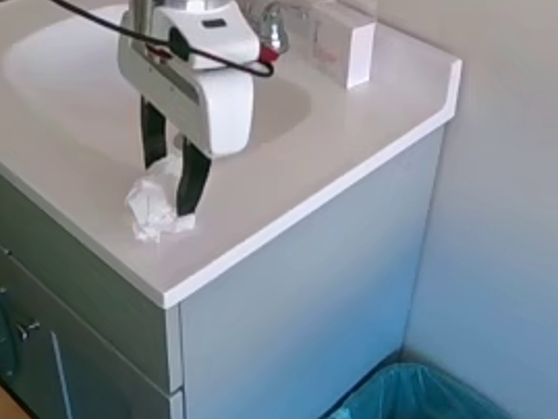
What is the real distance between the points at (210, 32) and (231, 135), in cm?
8.9
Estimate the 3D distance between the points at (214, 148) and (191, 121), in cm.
3.7
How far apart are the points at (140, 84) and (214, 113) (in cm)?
14.5
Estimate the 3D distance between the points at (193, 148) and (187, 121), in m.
0.03
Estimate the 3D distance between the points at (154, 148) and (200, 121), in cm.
14.0
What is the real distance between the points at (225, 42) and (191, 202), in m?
0.18
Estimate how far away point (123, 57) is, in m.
0.82
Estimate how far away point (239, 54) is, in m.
0.68
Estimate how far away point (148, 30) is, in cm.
70.3
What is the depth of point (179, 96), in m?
0.73
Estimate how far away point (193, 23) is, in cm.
67.9
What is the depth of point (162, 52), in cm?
72.0
